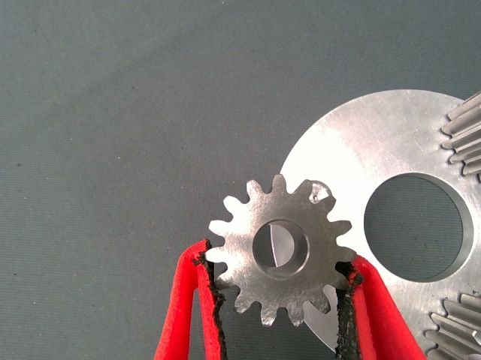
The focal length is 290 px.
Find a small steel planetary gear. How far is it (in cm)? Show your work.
Location: (296, 283)
Edge pixels: (221, 287), (329, 221)
Size in the image = sqrt((329 - 221)^2 + (287 - 221)^2) = 127 px
True size: about 3.4 cm
Depth = focal length * true size / size in the image = 290 * 3.4 / 127 = 7.8 cm
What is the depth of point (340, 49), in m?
0.152
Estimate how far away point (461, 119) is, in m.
0.120
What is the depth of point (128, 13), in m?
0.163
